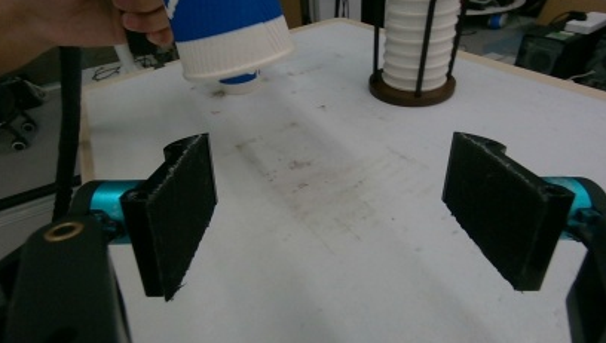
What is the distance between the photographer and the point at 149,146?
0.364 meters

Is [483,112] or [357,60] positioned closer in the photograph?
[483,112]

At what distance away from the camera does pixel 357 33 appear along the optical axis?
0.618 meters

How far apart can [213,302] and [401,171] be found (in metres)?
0.188

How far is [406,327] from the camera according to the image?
184mm

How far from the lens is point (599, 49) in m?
1.347

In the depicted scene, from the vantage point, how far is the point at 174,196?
0.082m

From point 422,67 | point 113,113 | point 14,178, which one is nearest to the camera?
point 422,67

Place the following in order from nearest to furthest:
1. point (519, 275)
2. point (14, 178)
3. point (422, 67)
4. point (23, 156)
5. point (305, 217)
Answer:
1. point (519, 275)
2. point (305, 217)
3. point (422, 67)
4. point (14, 178)
5. point (23, 156)

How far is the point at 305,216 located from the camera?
0.259 meters

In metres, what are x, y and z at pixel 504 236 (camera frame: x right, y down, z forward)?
(0.052, 0.017, 0.083)

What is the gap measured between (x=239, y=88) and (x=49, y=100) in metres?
2.305

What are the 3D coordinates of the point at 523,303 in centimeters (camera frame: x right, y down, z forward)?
(13.0, 7.8, 18.9)

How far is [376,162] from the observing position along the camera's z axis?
11.96 inches

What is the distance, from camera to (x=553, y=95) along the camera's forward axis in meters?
0.370

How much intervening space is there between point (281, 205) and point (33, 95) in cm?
241.1

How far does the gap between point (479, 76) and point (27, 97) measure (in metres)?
2.466

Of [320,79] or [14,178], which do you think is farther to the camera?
[14,178]

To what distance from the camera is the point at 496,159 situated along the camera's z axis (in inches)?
3.39

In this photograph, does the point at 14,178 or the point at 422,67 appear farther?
the point at 14,178

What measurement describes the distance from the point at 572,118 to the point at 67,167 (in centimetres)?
56.4

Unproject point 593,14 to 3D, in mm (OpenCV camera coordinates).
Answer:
(1301, -706, 1431)

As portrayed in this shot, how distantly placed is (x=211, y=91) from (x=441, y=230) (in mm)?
363
